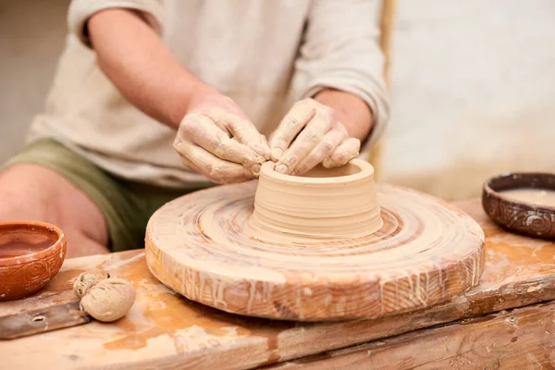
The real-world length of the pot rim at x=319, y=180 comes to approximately 12 cm.
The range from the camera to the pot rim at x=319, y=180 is 93 cm.
